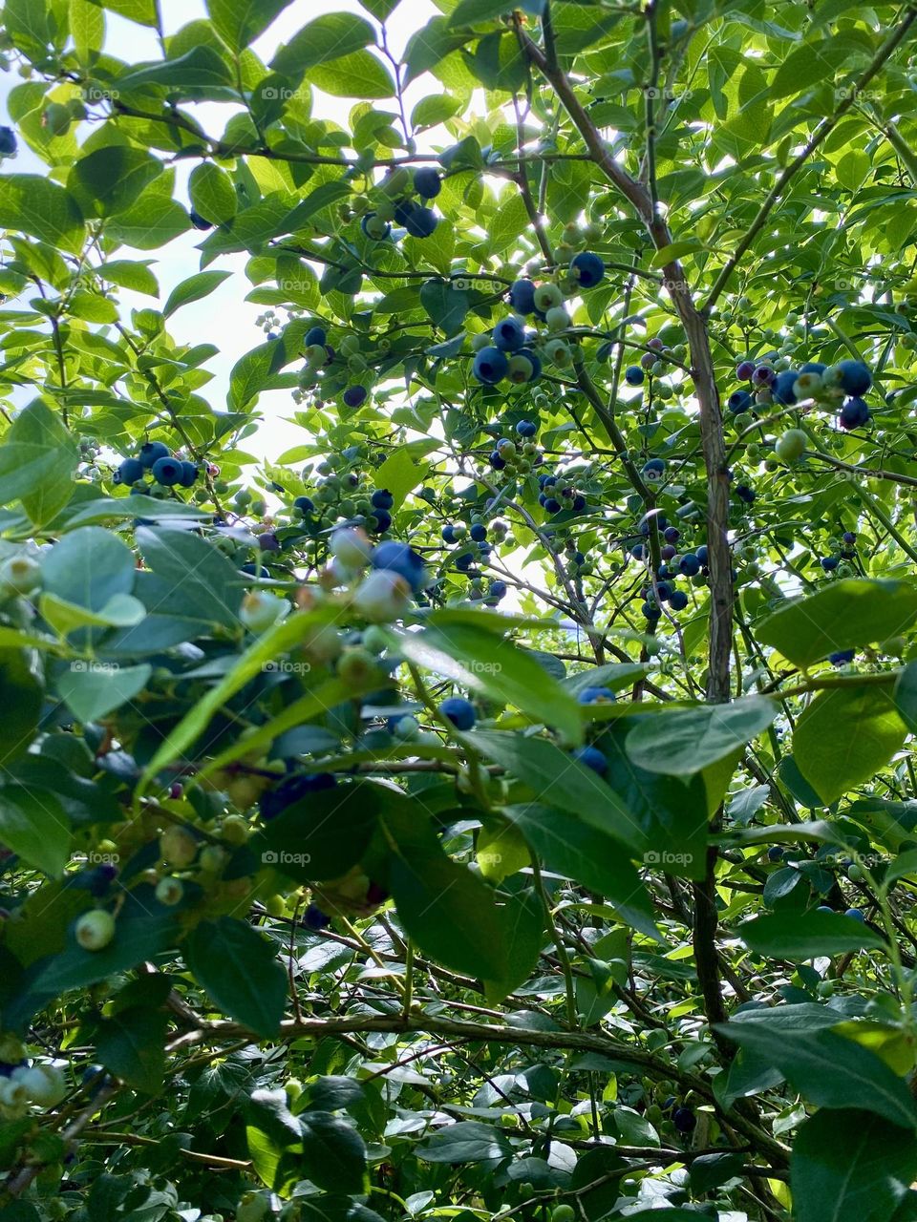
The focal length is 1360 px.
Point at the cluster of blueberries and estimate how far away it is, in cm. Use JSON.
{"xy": [806, 388], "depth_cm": 60.1}
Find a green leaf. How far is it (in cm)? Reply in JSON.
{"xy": [494, 670], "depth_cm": 32.1}
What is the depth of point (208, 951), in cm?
40.8
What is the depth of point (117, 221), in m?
0.63
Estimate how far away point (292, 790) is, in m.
0.39
